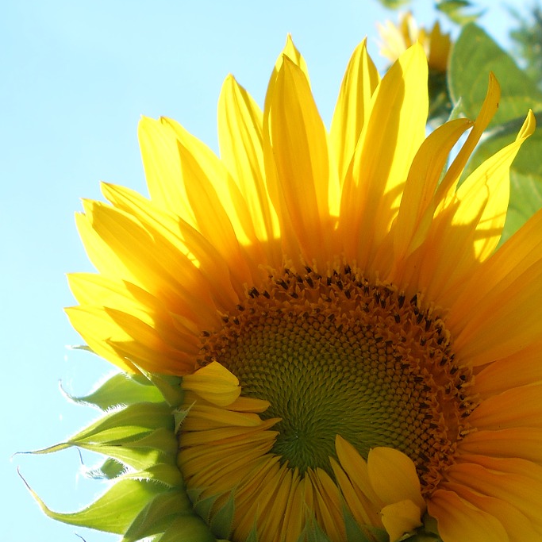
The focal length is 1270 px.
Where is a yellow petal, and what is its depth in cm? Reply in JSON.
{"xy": [384, 155], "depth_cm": 38.1}
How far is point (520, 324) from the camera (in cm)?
36.2
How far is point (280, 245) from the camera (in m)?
0.405
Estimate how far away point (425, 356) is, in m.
0.396
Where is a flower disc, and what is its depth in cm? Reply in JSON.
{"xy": [345, 370], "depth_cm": 40.0}
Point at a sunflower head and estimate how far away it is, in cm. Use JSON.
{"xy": [351, 365], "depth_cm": 40.2}
